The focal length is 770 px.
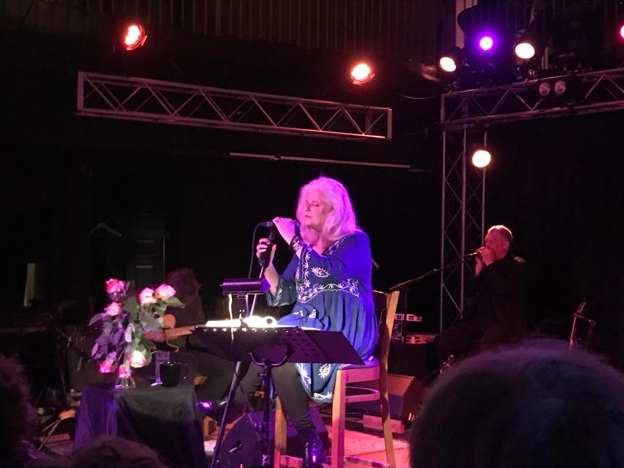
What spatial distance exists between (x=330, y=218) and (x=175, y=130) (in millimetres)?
2871

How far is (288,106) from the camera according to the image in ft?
22.7

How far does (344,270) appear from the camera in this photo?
11.5 ft

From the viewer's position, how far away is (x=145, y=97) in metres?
6.27

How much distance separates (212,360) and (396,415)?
1305mm

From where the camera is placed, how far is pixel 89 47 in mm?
5895

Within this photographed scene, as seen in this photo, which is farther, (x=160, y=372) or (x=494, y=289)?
(x=494, y=289)

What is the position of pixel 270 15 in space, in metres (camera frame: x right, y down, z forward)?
(-0.38, -2.02, 7.10)

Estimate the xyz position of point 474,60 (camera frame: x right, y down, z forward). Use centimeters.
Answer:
(136, -146, 645)

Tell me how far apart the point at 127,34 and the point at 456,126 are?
3.06m

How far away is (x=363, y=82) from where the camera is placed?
22.3 ft

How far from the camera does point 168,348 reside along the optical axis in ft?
17.6

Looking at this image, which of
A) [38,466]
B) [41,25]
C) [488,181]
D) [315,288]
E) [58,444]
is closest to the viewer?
[38,466]

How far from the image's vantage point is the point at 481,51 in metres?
6.33

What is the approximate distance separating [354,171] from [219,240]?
1442 millimetres

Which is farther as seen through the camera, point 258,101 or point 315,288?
point 258,101

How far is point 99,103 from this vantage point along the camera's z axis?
609 cm

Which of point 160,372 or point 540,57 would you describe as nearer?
point 160,372

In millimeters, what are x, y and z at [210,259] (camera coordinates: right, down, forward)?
(-903, 229, 6879)

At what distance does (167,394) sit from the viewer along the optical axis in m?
3.48

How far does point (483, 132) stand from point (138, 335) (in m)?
4.48

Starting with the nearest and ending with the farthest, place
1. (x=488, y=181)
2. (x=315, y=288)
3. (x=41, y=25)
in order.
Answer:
(x=315, y=288)
(x=41, y=25)
(x=488, y=181)

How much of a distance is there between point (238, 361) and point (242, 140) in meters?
3.56
